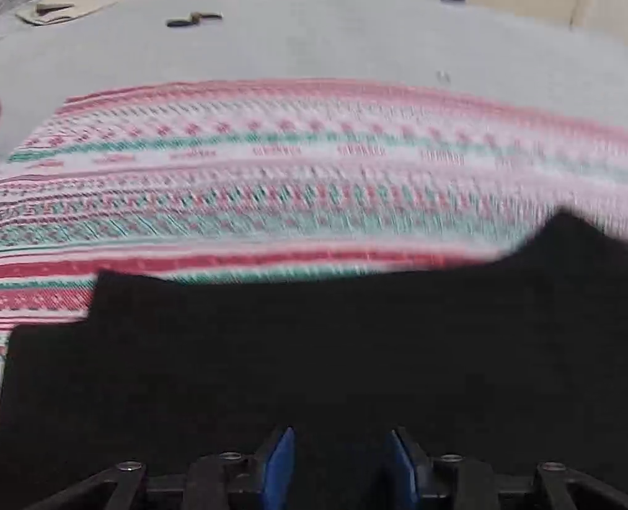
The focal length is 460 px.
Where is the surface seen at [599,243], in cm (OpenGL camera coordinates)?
(20.5, 1.5, -28.8)

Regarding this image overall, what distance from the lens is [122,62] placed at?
0.570 m

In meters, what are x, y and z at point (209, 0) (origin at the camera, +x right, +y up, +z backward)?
(-0.242, 0.582, -0.911)

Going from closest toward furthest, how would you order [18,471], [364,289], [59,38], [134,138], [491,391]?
[18,471] < [491,391] < [364,289] < [134,138] < [59,38]

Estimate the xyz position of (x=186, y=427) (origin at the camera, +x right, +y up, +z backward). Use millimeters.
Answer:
(-56, -71, -181)

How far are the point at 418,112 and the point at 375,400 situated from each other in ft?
1.113

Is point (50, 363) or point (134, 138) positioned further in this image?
point (134, 138)

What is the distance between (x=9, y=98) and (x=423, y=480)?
0.669m

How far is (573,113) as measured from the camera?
20.44 inches

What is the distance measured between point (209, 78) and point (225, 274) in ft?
1.096

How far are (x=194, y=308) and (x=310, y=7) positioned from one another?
0.816m

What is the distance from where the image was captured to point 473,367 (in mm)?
210

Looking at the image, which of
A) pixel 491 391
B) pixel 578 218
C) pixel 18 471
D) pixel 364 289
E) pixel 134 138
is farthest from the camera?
pixel 134 138

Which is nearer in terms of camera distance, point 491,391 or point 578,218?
point 491,391

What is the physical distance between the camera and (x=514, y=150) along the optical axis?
1.330ft

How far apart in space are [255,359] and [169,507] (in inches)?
4.98

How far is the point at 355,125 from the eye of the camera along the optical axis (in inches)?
16.32

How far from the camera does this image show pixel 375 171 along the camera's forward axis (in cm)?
35.3

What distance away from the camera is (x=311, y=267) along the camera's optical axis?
0.270 m

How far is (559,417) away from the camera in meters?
0.191

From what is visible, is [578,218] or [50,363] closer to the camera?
[50,363]

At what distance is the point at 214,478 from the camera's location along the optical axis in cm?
8.5

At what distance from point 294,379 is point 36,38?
0.992m
